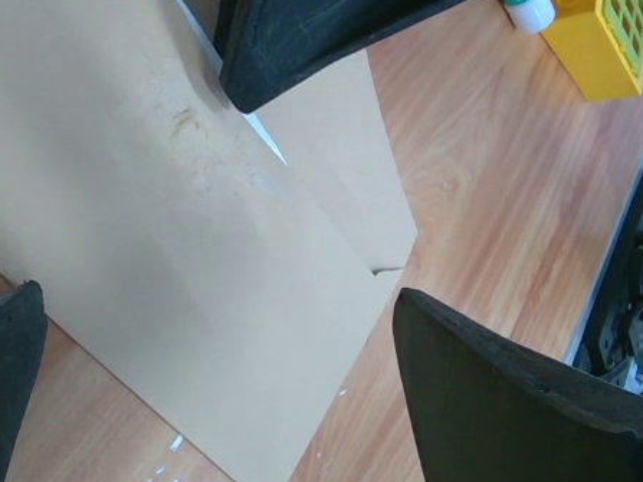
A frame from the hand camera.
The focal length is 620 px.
Question: Find the depth of the spot at pixel [396, 190]. I need it in mm. Roughly is fine. Tell me briefly.
Answer: Depth: 267 millimeters.

Question: Give me the range from the camera to the spot at pixel [263, 88]. I need it in mm. Roughly is fine. Answer in a sentence.
Answer: It's about 170 millimeters away.

Question: closest to cam between the spot at pixel [227, 420] and the spot at pixel [265, 76]? Tell me briefly.
Answer: Closer: the spot at pixel [265, 76]

Question: What's the distance to the spot at pixel [276, 422] from the camera position? I need it in mm. Roughly is fine. Tell me briefly.
Answer: About 213 millimeters.

Question: Given the spot at pixel [486, 51] and the spot at pixel [42, 469], return the one closer to the camera. Answer in a sentence.
Answer: The spot at pixel [42, 469] is nearer the lens.

Question: How far is it from the spot at pixel [263, 88] over to the spot at pixel [276, 422]? I need it in mm. Roughly is fine. Answer in a sentence.
Answer: My estimate is 112 millimeters.

